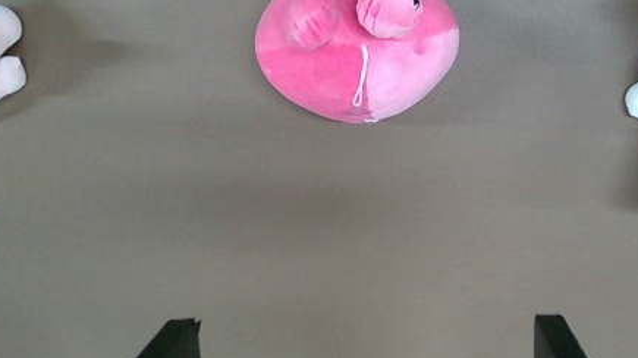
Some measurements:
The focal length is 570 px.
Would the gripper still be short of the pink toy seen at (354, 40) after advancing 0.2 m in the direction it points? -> yes
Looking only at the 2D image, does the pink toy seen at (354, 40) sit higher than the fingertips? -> Yes.
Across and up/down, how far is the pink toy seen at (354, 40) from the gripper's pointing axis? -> The sideways and vertical offset from the gripper's axis to the pink toy seen at (354, 40) is 3 cm left and 9 cm up.
